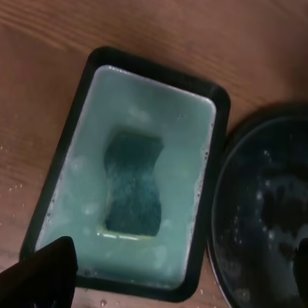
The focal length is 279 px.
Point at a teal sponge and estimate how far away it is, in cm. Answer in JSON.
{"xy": [132, 185], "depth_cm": 33.9}
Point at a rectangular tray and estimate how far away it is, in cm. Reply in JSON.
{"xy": [50, 201], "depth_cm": 31.2}
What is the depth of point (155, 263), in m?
0.331
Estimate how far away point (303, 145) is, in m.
0.428
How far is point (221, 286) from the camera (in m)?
0.347
